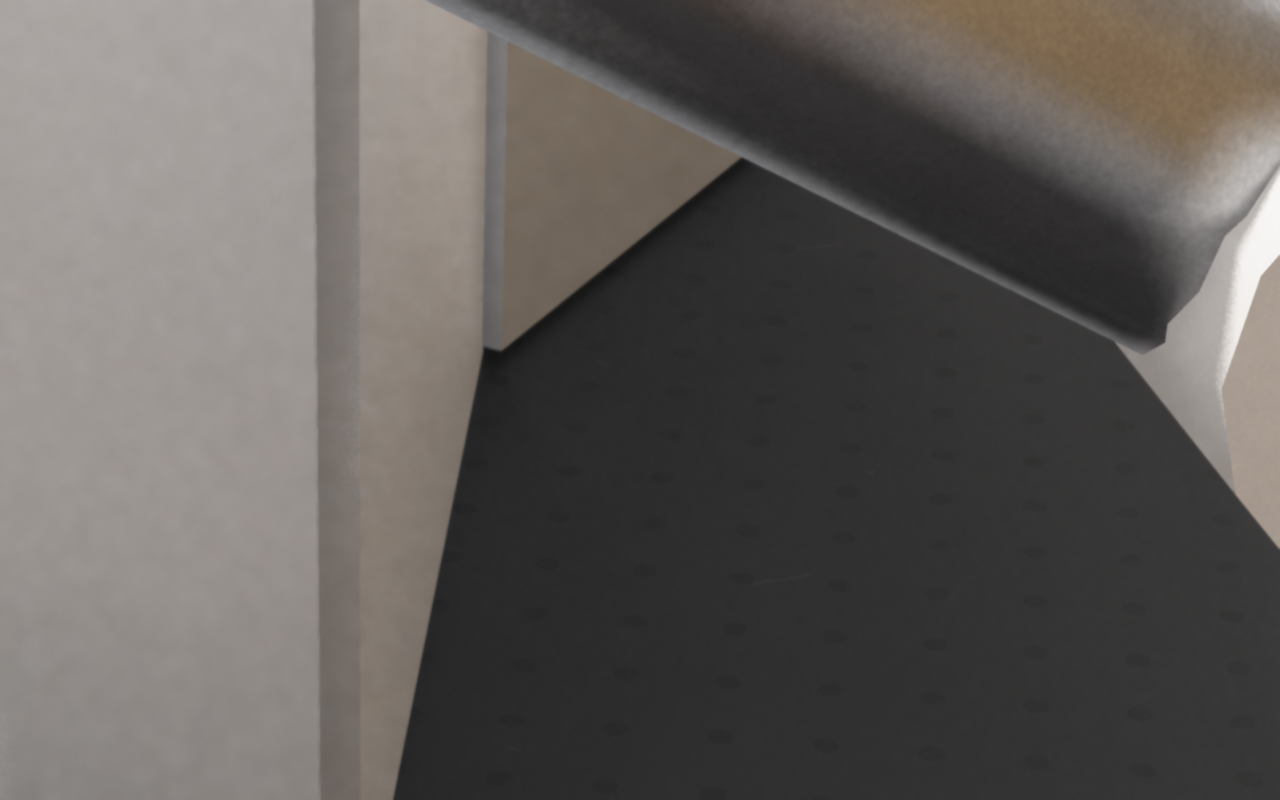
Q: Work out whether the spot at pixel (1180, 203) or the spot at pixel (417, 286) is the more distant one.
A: The spot at pixel (417, 286).
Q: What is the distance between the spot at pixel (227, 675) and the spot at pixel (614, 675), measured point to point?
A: 0.151 m.
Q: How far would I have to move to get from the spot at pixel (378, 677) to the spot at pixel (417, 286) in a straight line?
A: 0.089 m.
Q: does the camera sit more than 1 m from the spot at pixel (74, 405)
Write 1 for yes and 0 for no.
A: 0
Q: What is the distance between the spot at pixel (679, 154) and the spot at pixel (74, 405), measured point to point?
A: 0.394 m.
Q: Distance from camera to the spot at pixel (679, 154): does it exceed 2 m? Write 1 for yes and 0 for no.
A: 0
